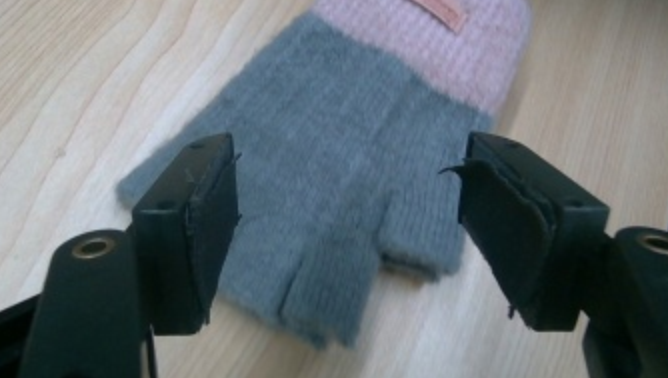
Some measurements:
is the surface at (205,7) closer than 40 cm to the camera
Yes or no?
yes

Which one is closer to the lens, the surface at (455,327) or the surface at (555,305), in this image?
Looks like the surface at (555,305).

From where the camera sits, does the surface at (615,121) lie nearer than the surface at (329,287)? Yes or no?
no

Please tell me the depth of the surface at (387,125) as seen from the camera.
Around 16.5 cm.

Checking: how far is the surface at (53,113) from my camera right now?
That's 16.7 cm.

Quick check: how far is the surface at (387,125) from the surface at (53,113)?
13.2 cm or so.

